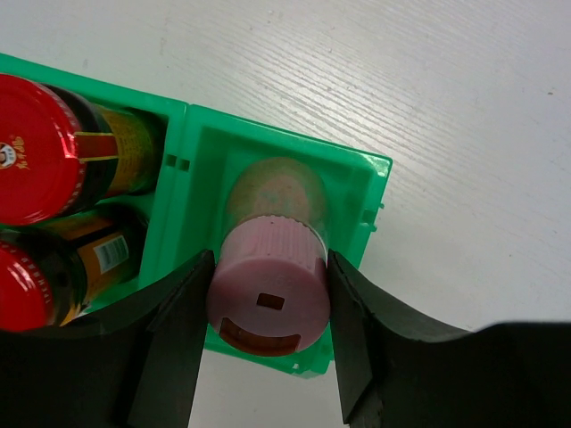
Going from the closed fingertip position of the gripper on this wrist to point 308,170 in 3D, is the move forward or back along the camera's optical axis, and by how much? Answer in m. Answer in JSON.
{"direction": "forward", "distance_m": 0.058}

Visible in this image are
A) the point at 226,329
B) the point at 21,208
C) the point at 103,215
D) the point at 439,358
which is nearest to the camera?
the point at 439,358

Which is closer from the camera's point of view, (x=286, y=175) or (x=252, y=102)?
(x=286, y=175)

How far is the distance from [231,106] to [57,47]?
5.78 inches

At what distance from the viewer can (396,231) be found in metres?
0.28

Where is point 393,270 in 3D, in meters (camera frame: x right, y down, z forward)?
(0.089, 0.042, 0.288)

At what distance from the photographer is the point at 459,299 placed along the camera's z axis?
288 mm

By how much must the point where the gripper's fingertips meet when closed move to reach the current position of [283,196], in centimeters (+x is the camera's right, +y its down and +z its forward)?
(0.5, -2.7, 1.2)

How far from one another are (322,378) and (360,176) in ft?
0.66

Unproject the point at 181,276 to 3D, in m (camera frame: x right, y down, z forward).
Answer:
(-0.033, 0.018, 0.111)

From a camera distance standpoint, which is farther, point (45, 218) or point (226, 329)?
point (45, 218)

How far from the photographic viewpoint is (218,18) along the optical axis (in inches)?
10.31

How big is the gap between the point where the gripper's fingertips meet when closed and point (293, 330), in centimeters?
3.3

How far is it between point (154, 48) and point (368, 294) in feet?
0.86

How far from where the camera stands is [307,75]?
26.5cm

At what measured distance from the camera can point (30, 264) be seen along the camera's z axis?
0.17 meters

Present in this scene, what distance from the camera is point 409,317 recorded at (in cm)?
7.9

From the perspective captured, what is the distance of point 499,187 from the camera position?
10.62 inches

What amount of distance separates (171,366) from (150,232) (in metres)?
0.14

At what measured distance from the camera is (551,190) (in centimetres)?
26.7

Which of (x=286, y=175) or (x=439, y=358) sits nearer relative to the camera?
(x=439, y=358)

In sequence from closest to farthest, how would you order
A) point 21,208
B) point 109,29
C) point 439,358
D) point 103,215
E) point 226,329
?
point 439,358 < point 226,329 < point 21,208 < point 103,215 < point 109,29

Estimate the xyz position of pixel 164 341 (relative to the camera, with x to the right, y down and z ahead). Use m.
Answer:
(-0.030, 0.031, 0.087)

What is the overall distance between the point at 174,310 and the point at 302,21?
0.791ft

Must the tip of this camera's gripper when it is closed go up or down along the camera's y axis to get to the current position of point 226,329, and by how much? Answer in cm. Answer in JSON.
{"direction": "down", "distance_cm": 2.5}

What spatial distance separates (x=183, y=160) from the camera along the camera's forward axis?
0.665 feet

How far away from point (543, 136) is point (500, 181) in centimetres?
4.4
